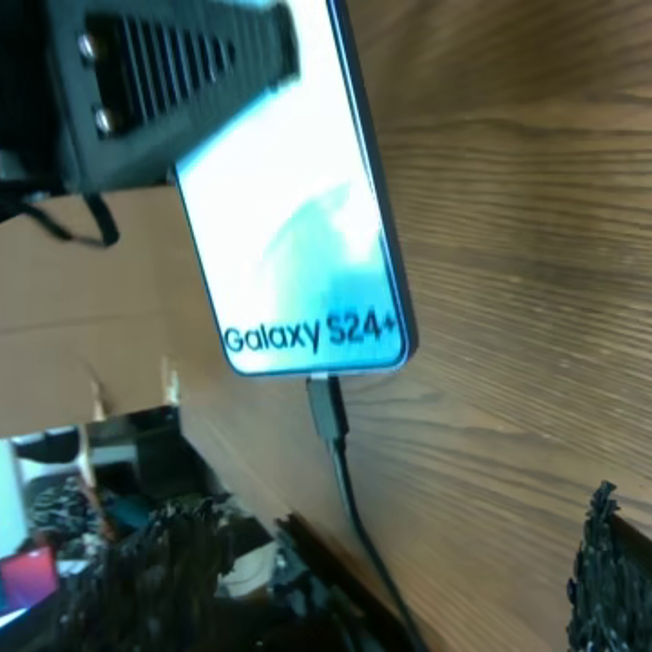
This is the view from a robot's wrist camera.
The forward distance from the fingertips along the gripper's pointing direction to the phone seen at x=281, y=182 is 9.8 centimetres.
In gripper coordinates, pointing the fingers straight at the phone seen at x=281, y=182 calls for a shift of 3.5 centimetres left and 3.8 centimetres up.
